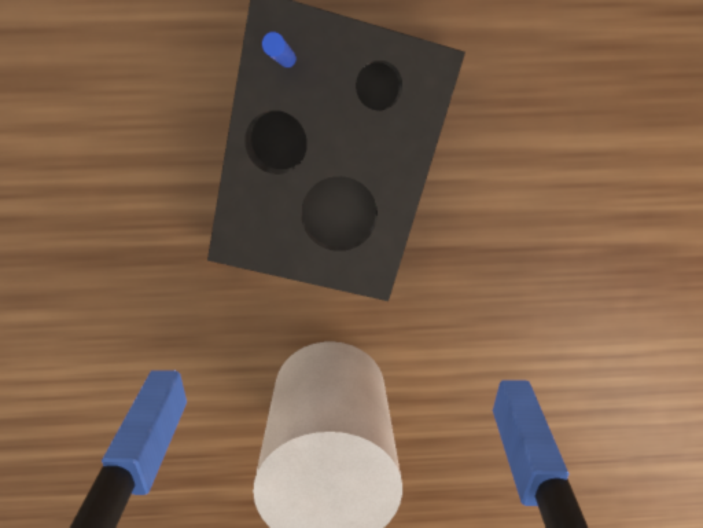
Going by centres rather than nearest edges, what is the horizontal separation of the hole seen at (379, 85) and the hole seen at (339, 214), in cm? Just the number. 4.7
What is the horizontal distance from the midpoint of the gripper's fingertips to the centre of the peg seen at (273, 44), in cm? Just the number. 8.6
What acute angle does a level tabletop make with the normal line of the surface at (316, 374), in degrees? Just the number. 0
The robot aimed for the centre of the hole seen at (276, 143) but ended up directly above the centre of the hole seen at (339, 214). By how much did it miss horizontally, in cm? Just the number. 3.4
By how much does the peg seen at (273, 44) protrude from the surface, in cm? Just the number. 3.5
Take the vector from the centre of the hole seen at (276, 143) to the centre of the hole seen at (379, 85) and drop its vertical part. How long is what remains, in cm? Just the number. 4.0
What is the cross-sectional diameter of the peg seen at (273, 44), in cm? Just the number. 0.6
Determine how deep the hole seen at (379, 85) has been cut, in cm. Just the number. 0.9
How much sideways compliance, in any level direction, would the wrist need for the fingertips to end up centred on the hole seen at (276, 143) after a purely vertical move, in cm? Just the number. 6.1
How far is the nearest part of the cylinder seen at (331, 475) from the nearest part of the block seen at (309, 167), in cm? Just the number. 3.3
